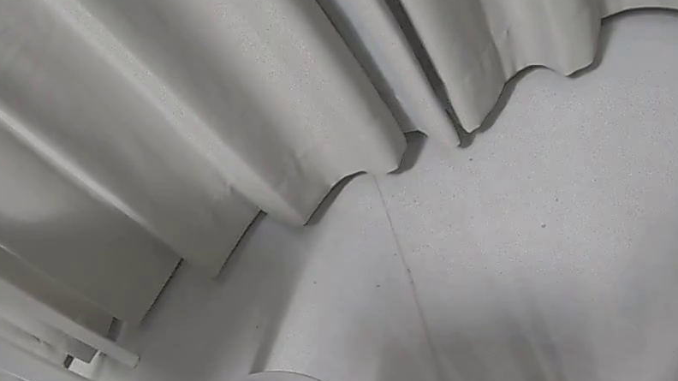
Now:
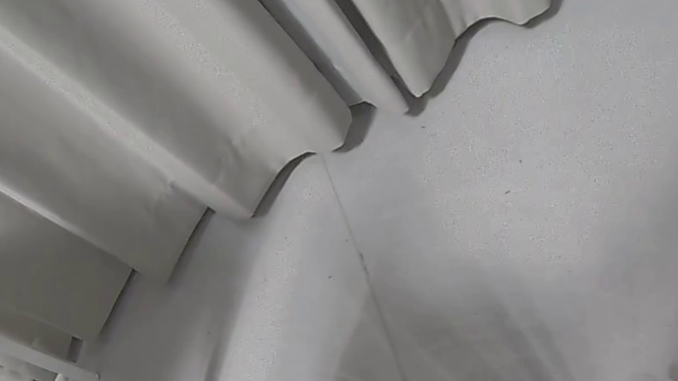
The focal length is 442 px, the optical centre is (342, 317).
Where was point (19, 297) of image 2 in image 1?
[72, 276]
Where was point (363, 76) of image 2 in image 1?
[420, 108]
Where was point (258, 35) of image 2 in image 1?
[333, 63]
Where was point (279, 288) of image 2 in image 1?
[328, 292]
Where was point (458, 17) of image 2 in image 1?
[510, 62]
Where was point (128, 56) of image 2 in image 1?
[212, 67]
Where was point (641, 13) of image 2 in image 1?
[673, 73]
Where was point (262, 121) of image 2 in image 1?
[325, 139]
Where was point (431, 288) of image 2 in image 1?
[469, 303]
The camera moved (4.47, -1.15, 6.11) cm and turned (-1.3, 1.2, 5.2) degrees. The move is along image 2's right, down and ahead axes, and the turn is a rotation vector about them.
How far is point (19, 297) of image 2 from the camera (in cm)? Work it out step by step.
Same point in image 1: (72, 276)
Lens distortion: too large to triangulate
Depth: about 67.8 cm
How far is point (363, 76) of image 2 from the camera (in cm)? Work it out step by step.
Same point in image 1: (420, 108)
Lens distortion: too large to triangulate
Depth: about 50.5 cm
